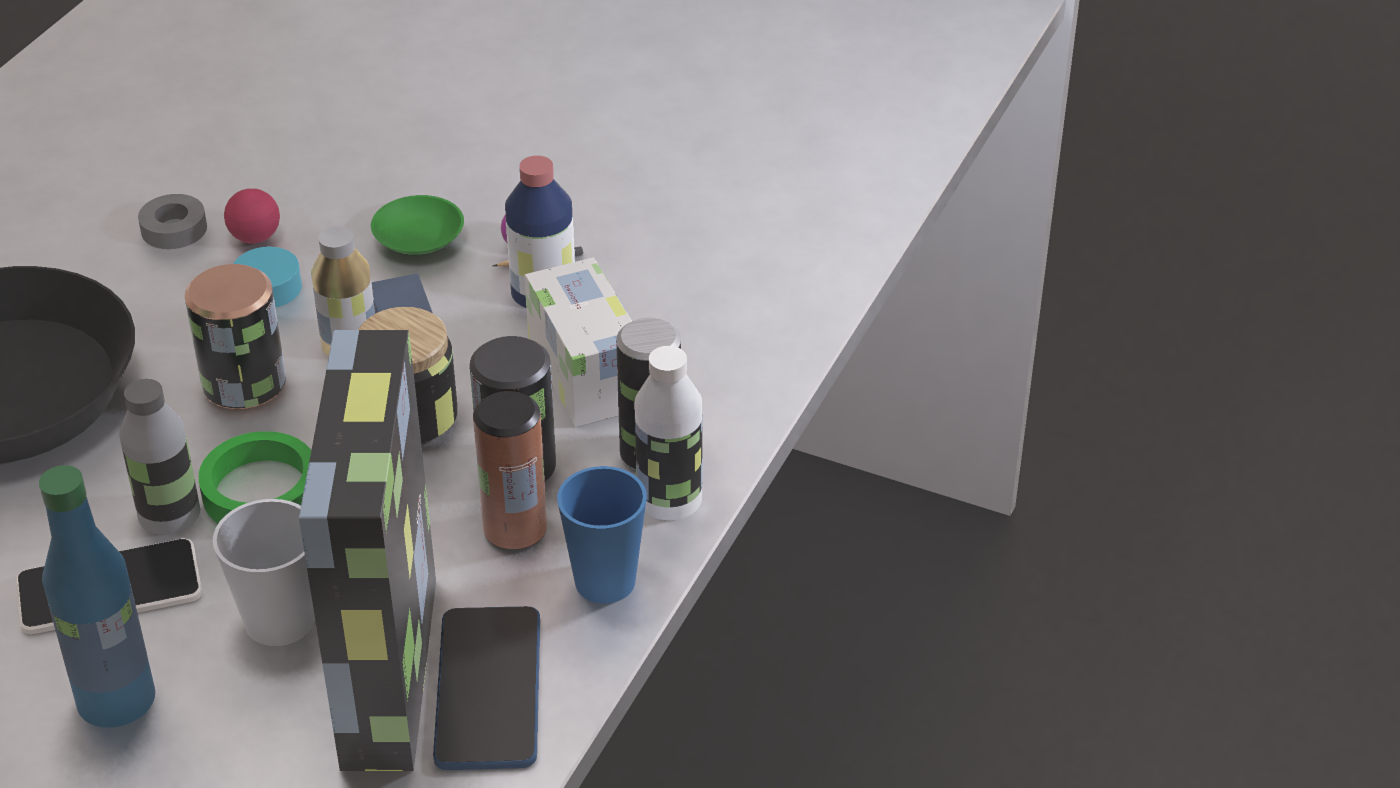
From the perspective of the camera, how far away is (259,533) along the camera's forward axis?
1.812 m

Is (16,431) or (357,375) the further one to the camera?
(16,431)

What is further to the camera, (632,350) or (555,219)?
(555,219)

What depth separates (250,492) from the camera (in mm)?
1943

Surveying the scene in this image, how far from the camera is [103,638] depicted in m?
1.689

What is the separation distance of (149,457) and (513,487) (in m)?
0.293

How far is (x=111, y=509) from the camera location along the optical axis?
192.8 centimetres

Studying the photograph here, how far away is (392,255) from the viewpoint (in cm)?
218.4

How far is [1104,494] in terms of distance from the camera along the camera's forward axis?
3.079m

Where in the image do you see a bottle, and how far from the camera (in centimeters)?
(537, 224), 205.7 centimeters

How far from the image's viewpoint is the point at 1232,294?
3395 millimetres

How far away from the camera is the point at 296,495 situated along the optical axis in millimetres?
1906

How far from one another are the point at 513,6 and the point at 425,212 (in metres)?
0.385

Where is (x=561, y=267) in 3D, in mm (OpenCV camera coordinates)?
(-123, -112, 2045)

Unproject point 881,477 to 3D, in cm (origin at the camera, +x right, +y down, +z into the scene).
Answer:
(24.4, 11.2, 310.4)

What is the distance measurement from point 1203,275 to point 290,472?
6.060 ft

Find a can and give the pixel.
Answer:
[236,336]

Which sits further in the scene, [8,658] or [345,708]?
[8,658]

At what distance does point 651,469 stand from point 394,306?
0.342 metres
